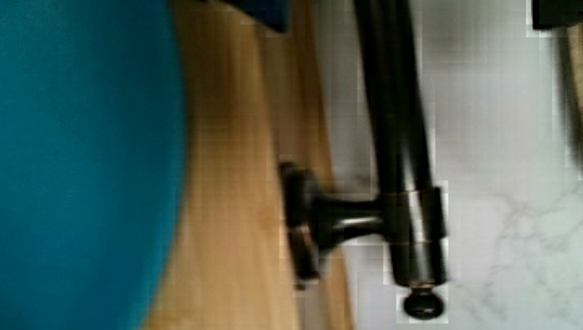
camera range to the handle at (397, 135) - 0.186m
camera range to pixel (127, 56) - 0.150m
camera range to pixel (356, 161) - 0.276m
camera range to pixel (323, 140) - 0.274m
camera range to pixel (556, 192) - 0.255m
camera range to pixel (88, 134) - 0.162m
